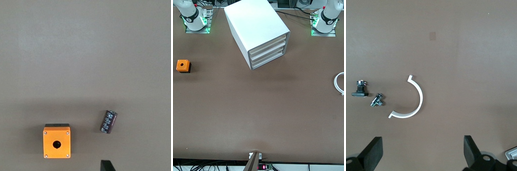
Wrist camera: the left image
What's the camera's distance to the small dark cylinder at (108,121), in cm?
53.3 centimetres
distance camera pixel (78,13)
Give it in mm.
518 millimetres
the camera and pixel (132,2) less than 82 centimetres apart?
Yes
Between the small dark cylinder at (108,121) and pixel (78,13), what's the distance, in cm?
30.3 centimetres
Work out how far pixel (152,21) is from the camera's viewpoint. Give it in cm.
54.4 centimetres
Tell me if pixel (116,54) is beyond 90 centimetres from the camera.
No
